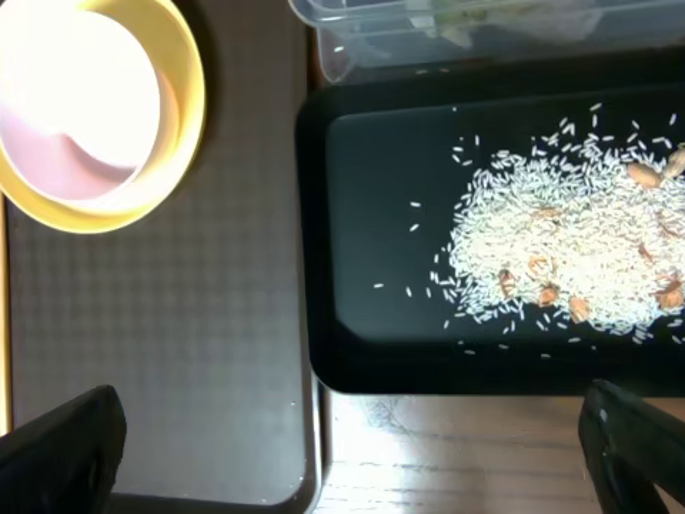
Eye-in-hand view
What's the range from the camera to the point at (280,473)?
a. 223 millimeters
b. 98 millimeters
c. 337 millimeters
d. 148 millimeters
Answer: c. 337 millimeters
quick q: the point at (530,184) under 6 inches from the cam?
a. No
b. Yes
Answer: a. No
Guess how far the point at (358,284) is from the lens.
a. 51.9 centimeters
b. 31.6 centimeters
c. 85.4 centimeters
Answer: b. 31.6 centimeters
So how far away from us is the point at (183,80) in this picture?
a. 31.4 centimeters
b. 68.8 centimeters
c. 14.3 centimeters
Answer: a. 31.4 centimeters
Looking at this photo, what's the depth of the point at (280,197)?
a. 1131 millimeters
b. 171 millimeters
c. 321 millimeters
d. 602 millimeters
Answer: c. 321 millimeters
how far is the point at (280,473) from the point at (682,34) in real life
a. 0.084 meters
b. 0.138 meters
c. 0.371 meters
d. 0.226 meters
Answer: c. 0.371 meters
